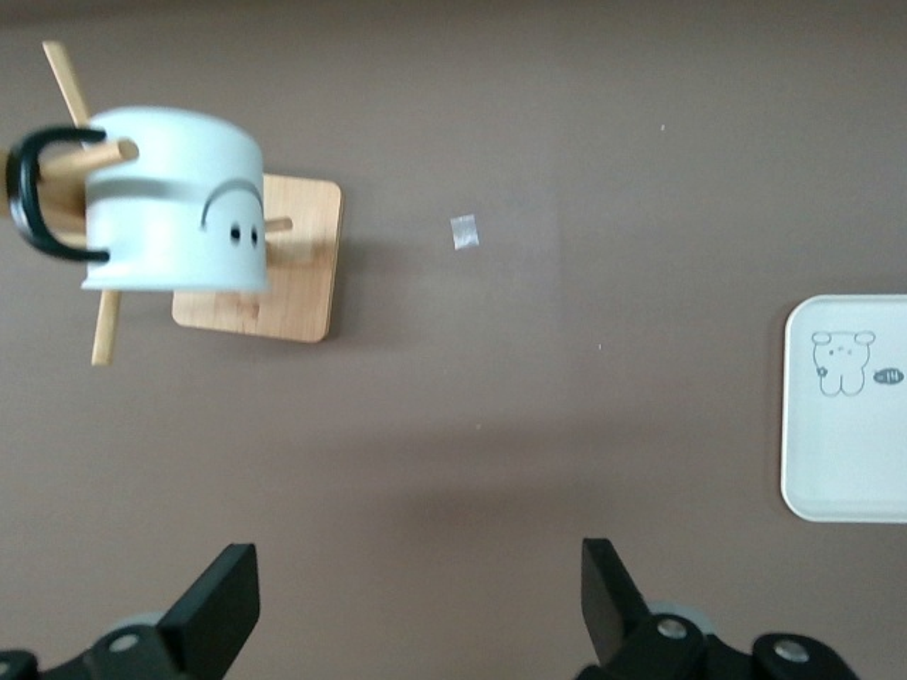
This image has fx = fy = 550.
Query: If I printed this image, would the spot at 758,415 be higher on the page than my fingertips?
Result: yes
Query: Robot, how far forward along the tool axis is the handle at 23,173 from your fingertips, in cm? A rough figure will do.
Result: 8 cm
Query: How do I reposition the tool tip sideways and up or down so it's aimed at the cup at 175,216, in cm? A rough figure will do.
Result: left: 13 cm; up: 12 cm
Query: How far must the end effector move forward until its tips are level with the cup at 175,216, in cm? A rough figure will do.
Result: 12 cm
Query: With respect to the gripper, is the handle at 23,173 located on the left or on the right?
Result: left
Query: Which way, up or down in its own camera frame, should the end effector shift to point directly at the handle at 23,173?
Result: up
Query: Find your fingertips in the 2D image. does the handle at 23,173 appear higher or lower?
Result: higher
